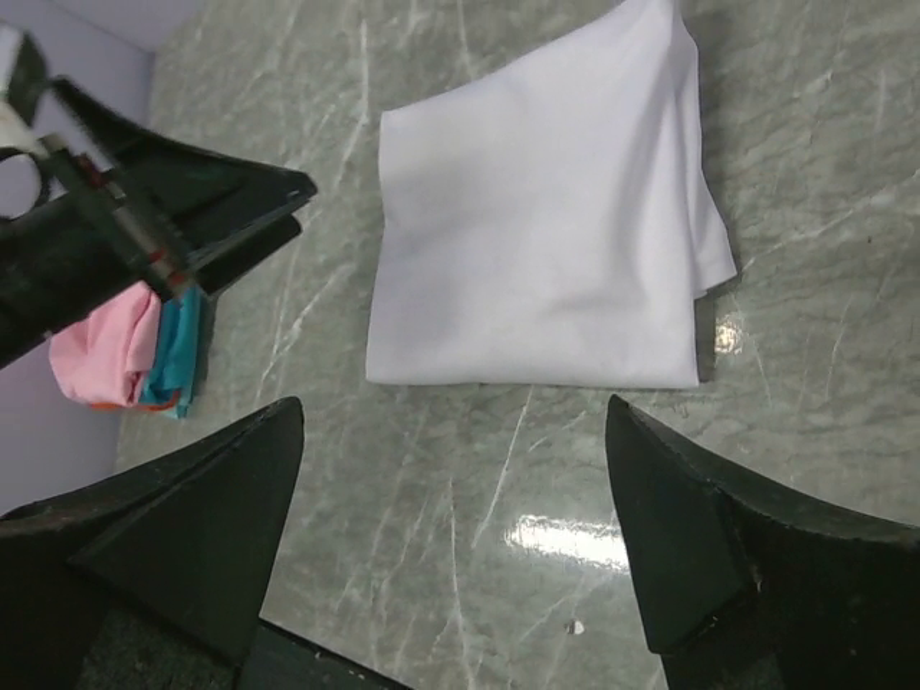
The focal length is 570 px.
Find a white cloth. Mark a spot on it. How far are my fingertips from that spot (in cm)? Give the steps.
Where the fingertips would meet: at (451, 412), depth ≈ 14.9 cm
White cloth: at (554, 233), depth ≈ 31.6 cm
Ahead = object depth - fingertip depth = 31.6 - 14.9 = 16.7 cm
Right of the fingertips ≈ 5.1 cm
Down from the fingertips ≈ -7.9 cm
Straight-line distance = sqrt(ahead^2 + right^2 + down^2) = sqrt(16.7^2 + 5.1^2 + (-7.9)^2) = 19.2 cm
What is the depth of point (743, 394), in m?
0.28
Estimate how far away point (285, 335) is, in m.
0.52
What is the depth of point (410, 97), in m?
0.45
